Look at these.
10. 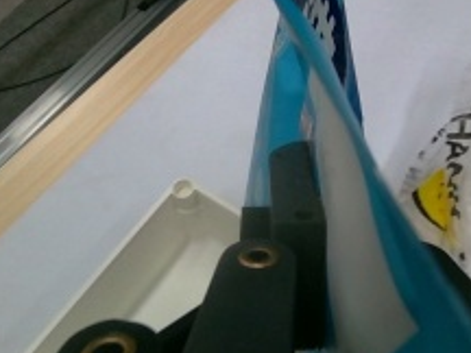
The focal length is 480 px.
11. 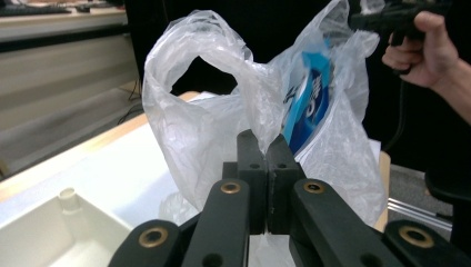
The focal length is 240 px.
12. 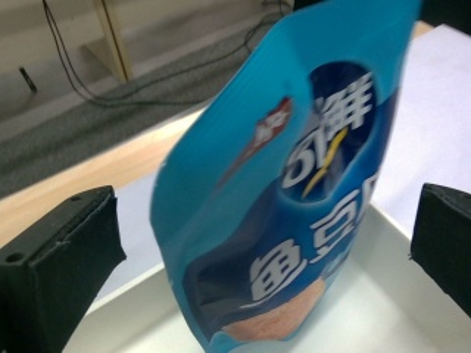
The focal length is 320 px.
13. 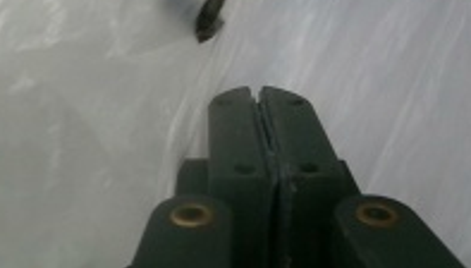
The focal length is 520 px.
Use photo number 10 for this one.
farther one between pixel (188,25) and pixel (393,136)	pixel (188,25)
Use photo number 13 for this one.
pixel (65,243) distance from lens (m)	0.124
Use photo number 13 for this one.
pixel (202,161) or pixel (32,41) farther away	pixel (32,41)
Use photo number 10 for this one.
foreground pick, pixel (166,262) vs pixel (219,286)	pixel (219,286)
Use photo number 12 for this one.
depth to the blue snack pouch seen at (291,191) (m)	0.137
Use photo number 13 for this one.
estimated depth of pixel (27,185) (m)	0.128
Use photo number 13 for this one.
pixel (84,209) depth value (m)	0.126
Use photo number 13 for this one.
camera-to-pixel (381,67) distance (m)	0.131
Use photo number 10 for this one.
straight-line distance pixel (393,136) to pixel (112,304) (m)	0.321
